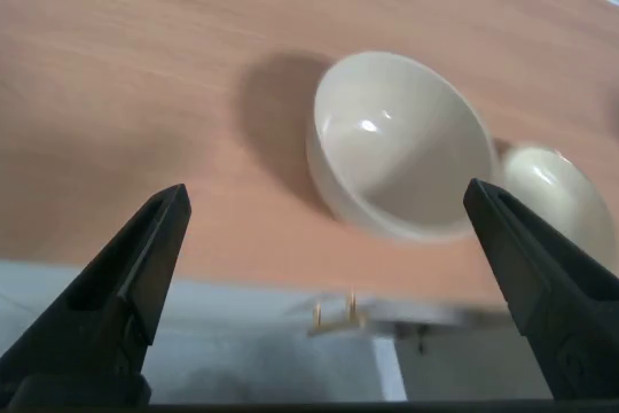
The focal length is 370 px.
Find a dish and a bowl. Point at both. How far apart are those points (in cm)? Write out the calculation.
Dish: pixel (562, 194), depth ≈ 38.0 cm
Bowl: pixel (400, 143), depth ≈ 30.2 cm
Offset across the image ≈ 19.2 cm
Depth offset = 38.0 - 30.2 = 7.8 cm
Distance = √(offset across the image² + depth offset²) = √(19.2² + 7.8²) = 20.7 cm
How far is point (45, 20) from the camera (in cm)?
23.7
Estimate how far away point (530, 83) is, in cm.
46.0
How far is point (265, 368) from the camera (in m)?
0.960
